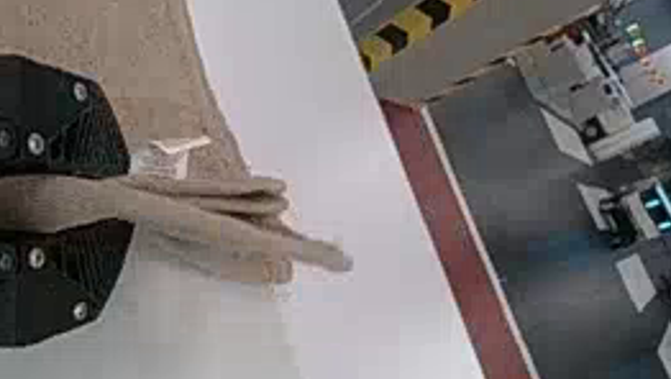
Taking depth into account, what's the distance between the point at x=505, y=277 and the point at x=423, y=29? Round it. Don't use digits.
one hundred fifty-four centimetres
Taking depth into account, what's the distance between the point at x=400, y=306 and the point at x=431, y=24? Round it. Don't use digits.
one hundred ninety-six centimetres
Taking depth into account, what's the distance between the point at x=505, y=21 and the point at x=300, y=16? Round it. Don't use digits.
two hundred fifteen centimetres
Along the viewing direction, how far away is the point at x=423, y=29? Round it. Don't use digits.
two hundred nineteen centimetres
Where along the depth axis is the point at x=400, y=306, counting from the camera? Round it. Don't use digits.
thirty-eight centimetres
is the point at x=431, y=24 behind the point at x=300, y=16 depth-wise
yes
